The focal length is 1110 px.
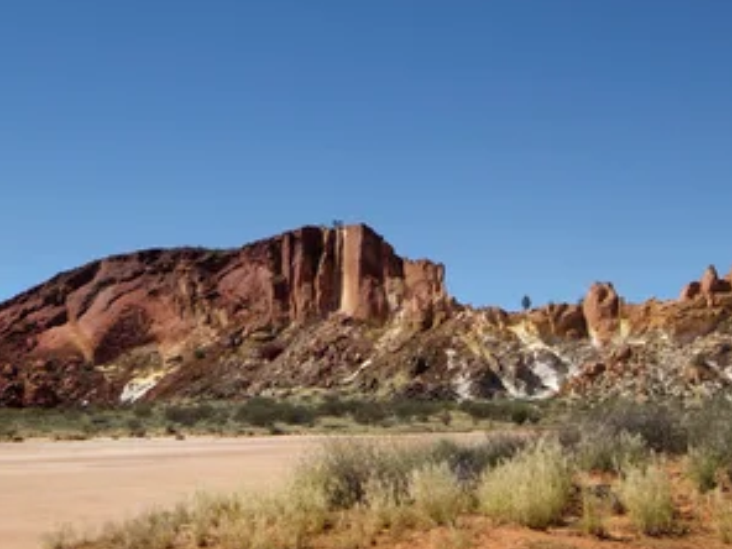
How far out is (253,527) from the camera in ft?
36.1

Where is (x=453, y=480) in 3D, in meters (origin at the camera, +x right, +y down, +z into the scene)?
(0.93, 2.18, 11.58)

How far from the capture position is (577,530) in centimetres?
1035

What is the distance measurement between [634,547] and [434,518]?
6.68ft

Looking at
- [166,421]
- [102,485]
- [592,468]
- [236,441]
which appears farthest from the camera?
[166,421]

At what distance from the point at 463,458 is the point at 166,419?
5166cm

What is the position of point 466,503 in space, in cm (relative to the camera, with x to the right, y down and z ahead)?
(101, 232, 1110)

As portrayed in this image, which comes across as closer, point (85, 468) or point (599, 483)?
point (599, 483)

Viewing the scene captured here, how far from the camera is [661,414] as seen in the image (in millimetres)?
14341

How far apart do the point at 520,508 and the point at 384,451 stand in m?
2.83

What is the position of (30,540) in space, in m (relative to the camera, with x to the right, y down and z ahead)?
(-4.37, 3.49, 14.69)

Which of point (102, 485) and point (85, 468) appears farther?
point (85, 468)

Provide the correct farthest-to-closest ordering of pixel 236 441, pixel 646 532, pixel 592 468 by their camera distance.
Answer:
pixel 236 441, pixel 592 468, pixel 646 532

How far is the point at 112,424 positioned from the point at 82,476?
117ft

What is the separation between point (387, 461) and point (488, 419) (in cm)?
4484

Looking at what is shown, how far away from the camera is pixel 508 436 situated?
47.4ft

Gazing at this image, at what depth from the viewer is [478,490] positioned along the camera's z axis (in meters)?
11.3

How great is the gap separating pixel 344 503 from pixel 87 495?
10.4 metres

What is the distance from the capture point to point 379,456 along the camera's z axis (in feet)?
42.1

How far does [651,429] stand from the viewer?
1412cm

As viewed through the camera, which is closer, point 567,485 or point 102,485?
point 567,485

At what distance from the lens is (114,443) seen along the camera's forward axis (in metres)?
44.1

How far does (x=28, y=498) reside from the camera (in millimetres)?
20726
